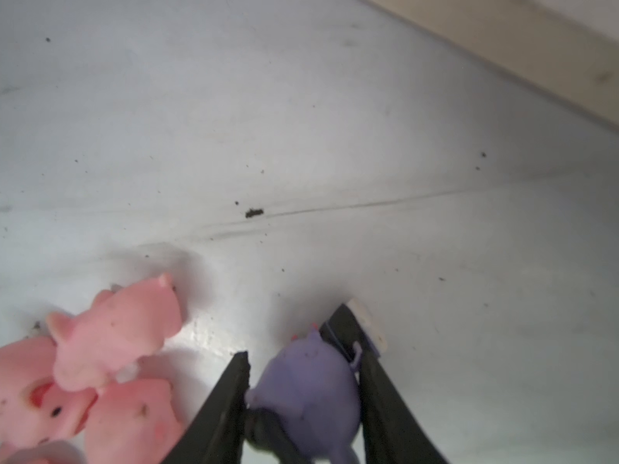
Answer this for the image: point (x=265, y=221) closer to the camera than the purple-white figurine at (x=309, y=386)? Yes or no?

no

